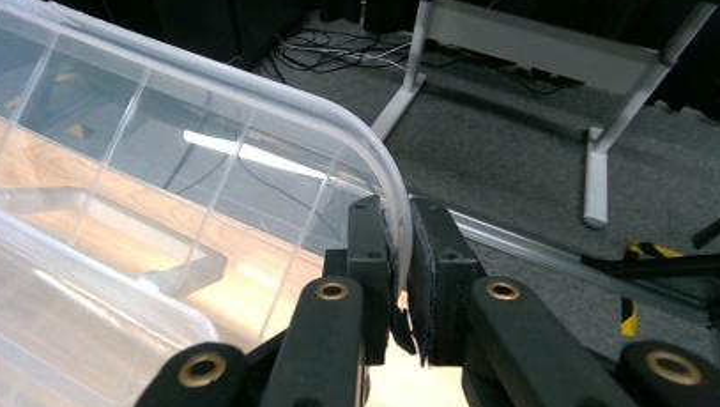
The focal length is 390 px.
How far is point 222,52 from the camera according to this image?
1388mm

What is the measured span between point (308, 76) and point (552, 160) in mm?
1012

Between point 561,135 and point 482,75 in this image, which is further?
point 482,75

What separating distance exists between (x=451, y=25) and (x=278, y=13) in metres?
0.739

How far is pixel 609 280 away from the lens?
3.680 ft

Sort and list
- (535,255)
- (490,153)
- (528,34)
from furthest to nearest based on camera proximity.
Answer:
(490,153)
(528,34)
(535,255)

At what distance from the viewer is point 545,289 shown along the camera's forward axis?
1.100 meters

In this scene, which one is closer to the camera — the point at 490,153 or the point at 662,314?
the point at 662,314

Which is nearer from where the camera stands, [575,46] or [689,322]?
[689,322]

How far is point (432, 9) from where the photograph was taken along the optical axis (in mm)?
1309

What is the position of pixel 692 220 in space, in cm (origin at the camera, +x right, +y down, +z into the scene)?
(112.5, 5.7, 128.1)

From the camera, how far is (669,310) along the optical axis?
3.560 ft

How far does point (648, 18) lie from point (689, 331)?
1109mm

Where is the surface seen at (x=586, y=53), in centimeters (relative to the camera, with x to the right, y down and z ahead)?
(74.1, -49.0, 124.1)

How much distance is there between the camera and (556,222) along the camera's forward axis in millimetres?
1224

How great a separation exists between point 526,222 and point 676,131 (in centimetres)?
93.7

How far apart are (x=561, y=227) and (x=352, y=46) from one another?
3.876ft

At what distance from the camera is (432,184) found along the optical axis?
4.214ft

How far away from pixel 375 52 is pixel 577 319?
4.387 ft

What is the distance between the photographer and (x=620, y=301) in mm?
1093

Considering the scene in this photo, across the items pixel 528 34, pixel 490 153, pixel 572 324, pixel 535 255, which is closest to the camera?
pixel 572 324

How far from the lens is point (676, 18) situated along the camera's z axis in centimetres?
137.9

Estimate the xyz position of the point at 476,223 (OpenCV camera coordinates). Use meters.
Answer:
(0.363, 0.063, 1.194)
